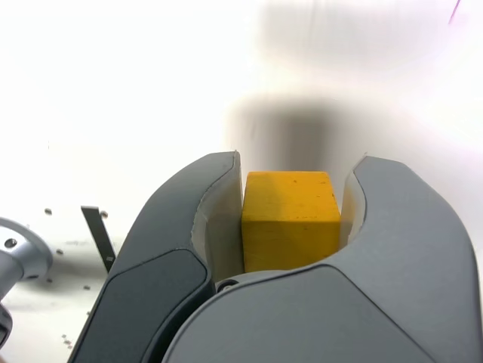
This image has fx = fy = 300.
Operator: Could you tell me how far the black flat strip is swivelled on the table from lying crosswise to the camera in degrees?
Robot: 89 deg.
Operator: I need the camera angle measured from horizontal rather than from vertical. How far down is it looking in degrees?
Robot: 55 deg.
